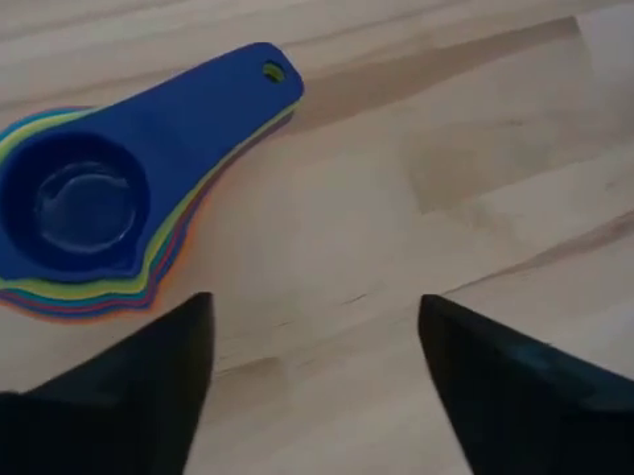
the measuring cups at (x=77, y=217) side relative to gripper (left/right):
left
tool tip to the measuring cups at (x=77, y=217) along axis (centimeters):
5.5
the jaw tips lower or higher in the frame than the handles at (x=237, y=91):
lower
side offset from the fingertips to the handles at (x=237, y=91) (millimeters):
30 left
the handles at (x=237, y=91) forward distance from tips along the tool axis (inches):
3.3
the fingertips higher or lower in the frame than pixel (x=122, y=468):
higher
